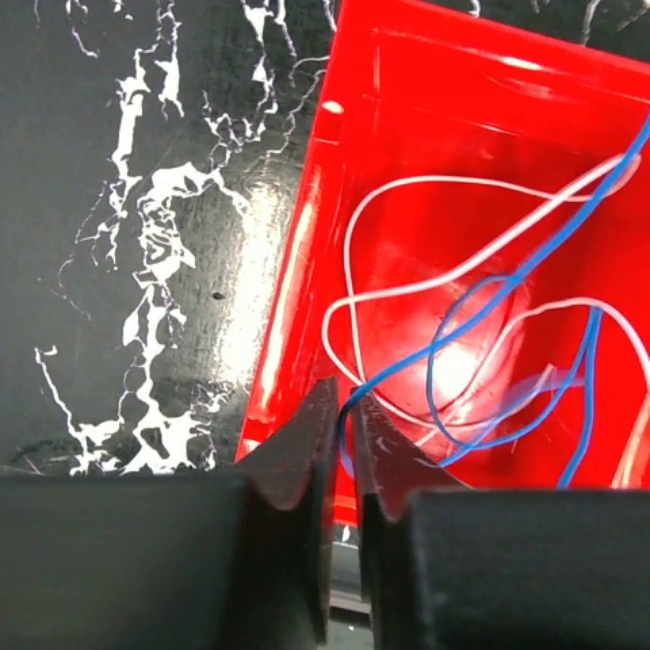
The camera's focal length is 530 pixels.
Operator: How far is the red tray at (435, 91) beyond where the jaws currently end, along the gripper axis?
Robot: Approximately 3.5 inches.
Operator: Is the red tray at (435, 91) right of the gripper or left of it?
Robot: Right.
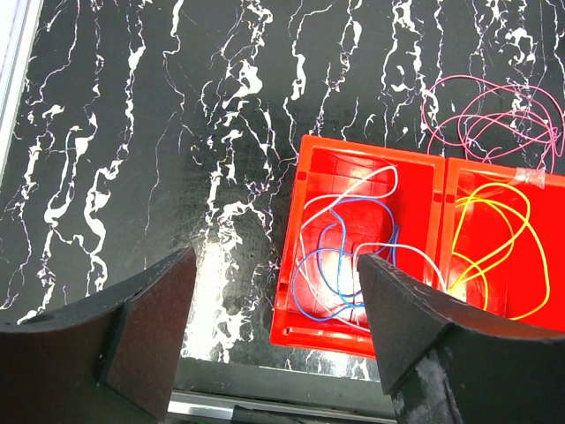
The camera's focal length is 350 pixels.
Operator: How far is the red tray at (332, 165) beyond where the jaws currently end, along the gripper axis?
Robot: Approximately 6.3 inches.
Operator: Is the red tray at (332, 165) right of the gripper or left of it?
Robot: Right.
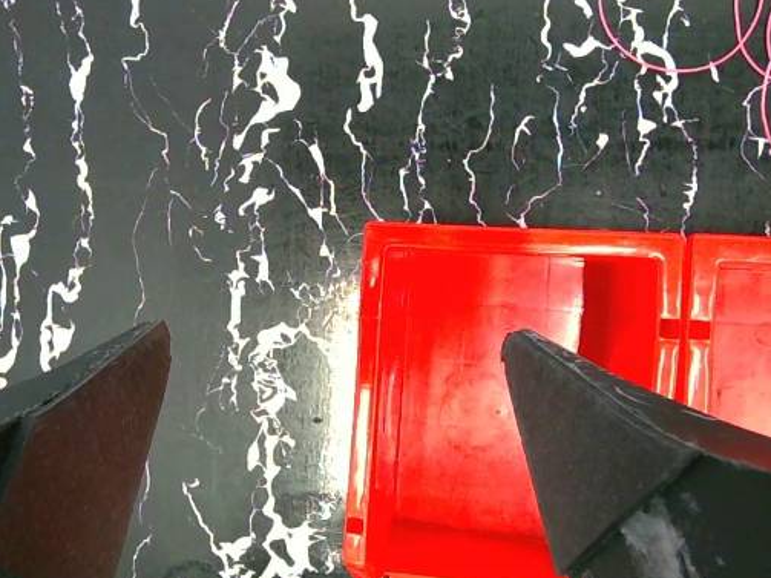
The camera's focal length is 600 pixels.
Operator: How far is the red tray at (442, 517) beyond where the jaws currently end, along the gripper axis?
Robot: Approximately 0.7 inches.
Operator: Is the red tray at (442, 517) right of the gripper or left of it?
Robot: Right.
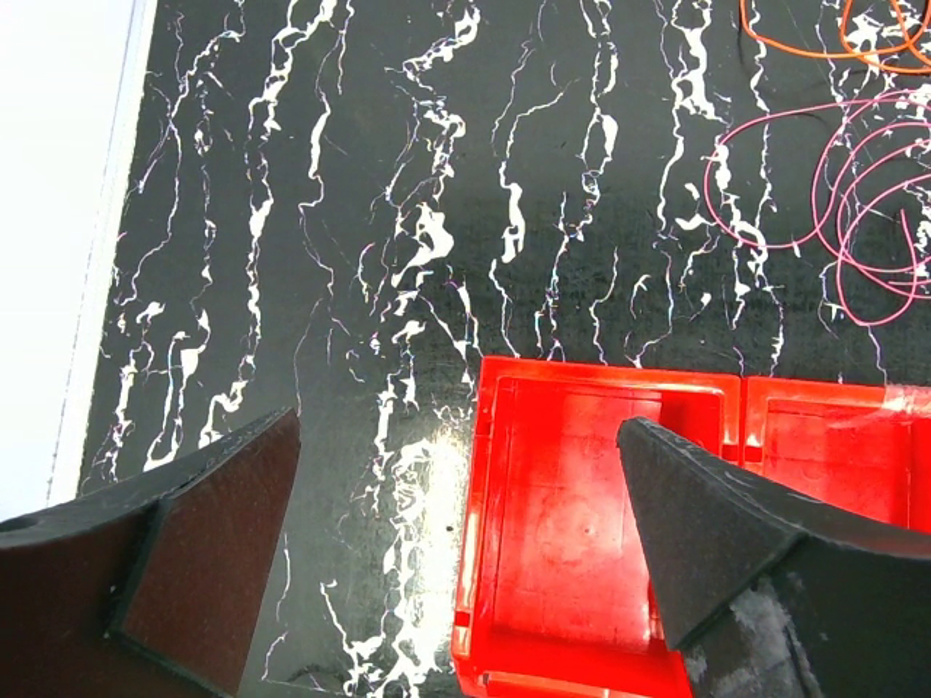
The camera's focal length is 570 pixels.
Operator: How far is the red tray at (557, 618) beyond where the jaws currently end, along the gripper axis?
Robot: Approximately 0.5 inches.
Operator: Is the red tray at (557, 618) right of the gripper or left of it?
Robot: Right.
